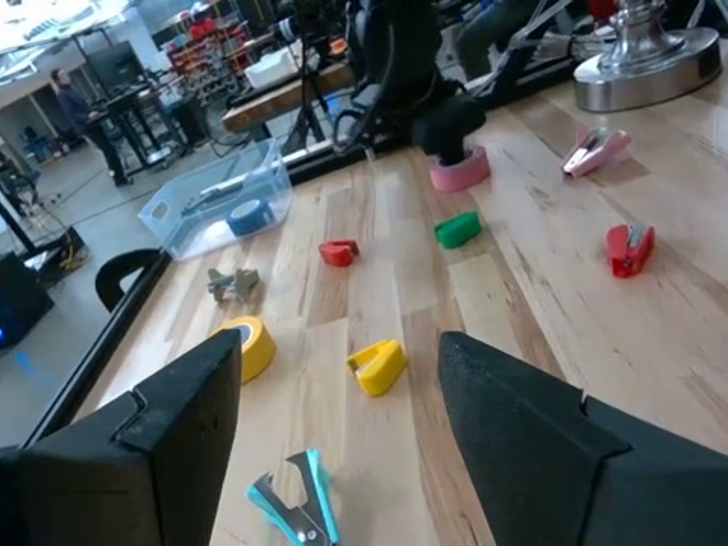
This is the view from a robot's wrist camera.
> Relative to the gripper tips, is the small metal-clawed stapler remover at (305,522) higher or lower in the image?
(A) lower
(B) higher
A
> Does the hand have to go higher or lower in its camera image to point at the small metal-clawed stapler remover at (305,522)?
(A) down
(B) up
A
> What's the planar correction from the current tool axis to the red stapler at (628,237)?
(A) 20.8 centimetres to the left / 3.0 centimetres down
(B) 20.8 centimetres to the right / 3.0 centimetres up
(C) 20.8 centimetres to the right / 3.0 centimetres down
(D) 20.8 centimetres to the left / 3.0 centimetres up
C
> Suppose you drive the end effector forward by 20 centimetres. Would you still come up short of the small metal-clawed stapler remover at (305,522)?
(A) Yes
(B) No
B
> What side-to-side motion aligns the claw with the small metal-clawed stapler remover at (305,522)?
0.8 centimetres to the left
